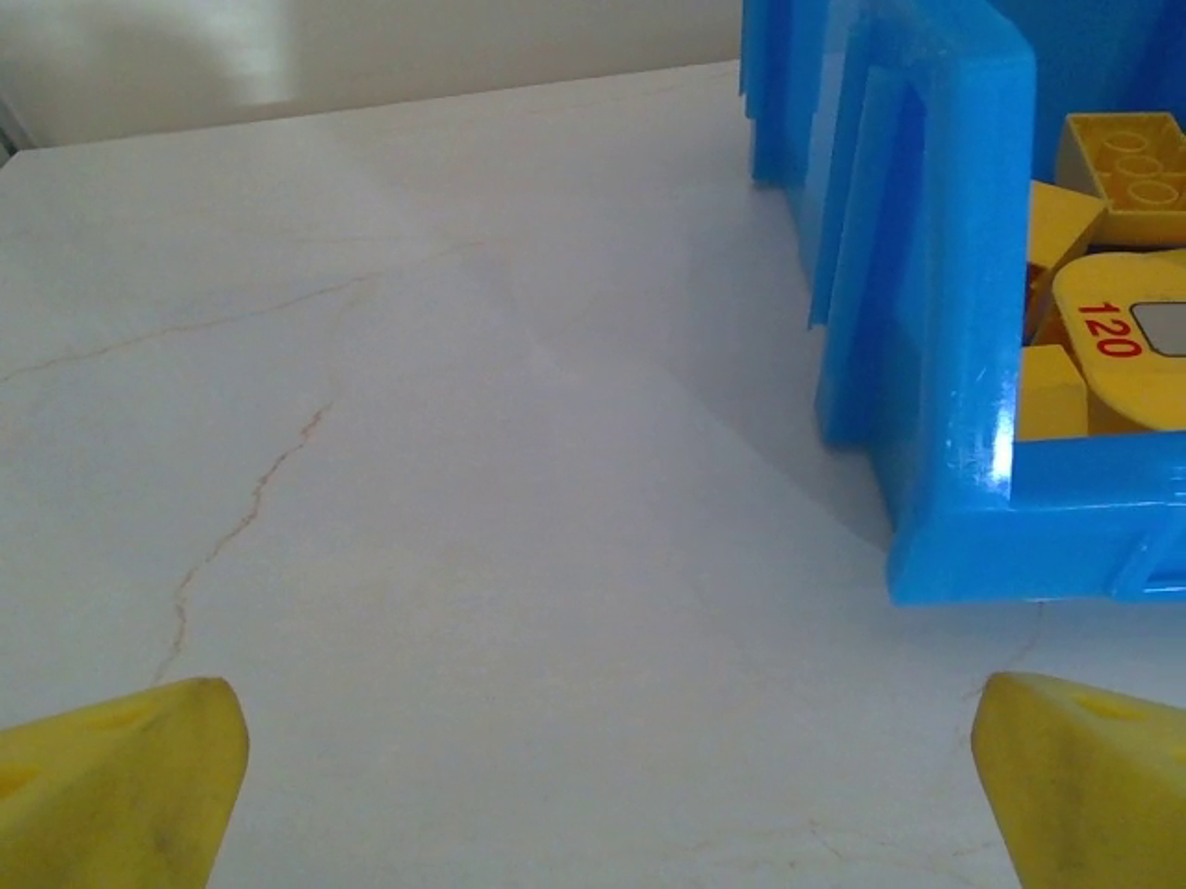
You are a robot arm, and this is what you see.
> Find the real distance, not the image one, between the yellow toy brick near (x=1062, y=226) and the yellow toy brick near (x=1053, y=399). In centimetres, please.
6.5 centimetres
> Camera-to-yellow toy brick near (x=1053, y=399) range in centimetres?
16.0 centimetres
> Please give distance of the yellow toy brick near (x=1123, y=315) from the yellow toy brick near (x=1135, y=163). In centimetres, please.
9.7 centimetres
